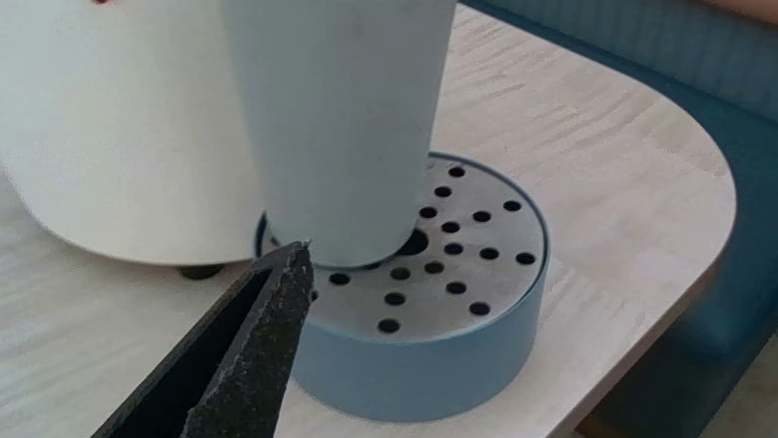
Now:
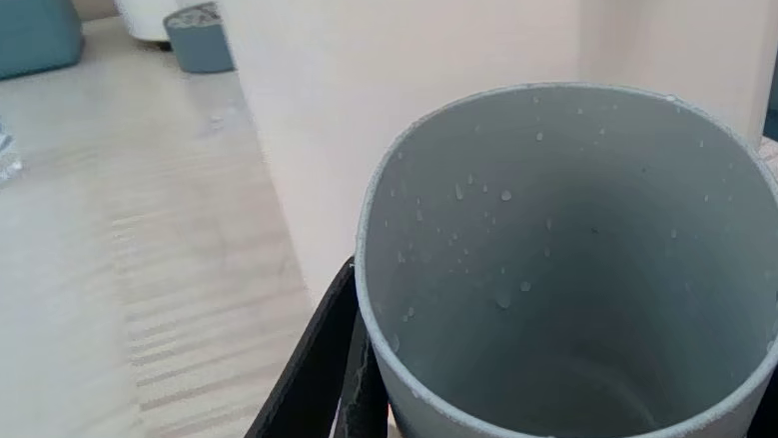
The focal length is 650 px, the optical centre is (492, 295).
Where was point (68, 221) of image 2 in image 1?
out of view
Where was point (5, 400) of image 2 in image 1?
out of view
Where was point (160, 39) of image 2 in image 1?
out of view
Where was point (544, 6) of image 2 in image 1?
out of view
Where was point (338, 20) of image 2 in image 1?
out of view
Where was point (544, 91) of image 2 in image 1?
out of view
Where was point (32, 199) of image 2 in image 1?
out of view
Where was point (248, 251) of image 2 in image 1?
out of view
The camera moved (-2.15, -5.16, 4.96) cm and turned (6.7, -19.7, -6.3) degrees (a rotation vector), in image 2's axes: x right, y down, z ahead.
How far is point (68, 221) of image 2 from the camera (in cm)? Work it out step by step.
Match in image 1: out of view, so can't triangulate
Estimated depth ≈ 49.0 cm
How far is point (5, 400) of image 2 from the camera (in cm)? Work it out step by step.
Match in image 1: out of view, so can't triangulate
Estimated depth ≈ 34.0 cm
